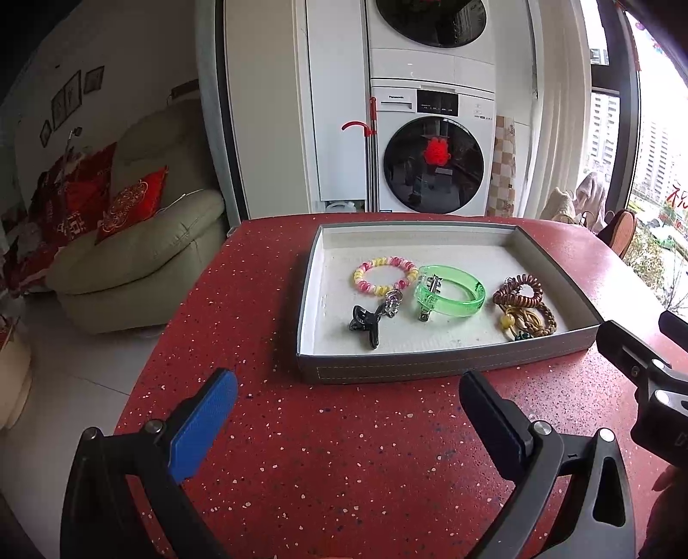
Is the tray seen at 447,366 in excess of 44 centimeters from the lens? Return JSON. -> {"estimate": false}
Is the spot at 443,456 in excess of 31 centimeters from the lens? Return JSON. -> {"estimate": false}
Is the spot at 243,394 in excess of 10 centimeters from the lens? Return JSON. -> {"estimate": true}
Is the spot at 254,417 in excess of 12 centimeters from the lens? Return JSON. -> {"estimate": true}
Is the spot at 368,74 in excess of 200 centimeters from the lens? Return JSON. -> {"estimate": false}
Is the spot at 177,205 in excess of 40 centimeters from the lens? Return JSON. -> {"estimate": true}
